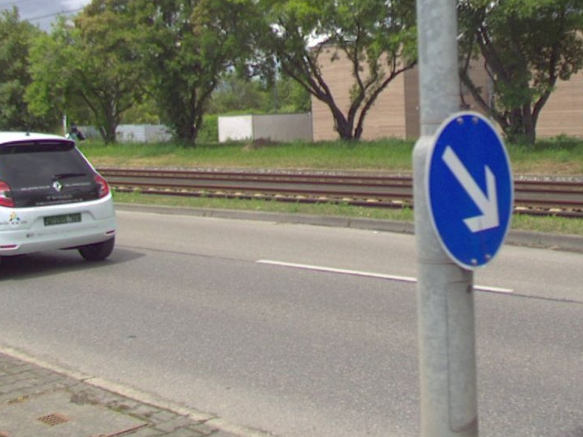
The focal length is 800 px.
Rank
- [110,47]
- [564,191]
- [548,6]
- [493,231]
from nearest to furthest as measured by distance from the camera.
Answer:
[493,231], [564,191], [548,6], [110,47]

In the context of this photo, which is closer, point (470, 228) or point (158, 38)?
point (470, 228)

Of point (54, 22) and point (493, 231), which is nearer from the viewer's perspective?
point (493, 231)

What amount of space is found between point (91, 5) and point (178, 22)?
400 centimetres

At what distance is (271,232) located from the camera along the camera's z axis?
453 inches

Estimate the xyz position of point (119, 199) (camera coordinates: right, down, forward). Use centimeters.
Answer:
(-179, -20, 839)

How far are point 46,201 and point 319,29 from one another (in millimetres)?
24776

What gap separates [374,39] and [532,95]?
28.9 ft

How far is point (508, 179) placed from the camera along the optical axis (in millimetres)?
19157

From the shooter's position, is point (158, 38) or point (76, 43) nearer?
point (158, 38)

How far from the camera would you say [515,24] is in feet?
69.0

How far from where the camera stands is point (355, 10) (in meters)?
25.8

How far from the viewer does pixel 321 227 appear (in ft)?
39.2

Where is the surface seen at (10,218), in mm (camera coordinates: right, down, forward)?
(-2718, -7, 7844)

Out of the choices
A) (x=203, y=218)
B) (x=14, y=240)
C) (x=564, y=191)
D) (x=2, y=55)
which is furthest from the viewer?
(x=2, y=55)

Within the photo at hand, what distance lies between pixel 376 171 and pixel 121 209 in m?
14.4

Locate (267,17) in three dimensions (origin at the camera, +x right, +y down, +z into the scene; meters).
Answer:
(-0.88, -6.98, 28.02)

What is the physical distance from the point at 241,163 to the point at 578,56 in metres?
11.6

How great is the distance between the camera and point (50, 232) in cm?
778

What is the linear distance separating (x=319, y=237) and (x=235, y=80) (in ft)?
61.7

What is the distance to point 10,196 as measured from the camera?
788cm

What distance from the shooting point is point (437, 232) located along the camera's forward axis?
10573 millimetres

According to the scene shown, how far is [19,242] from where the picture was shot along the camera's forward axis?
7.82m
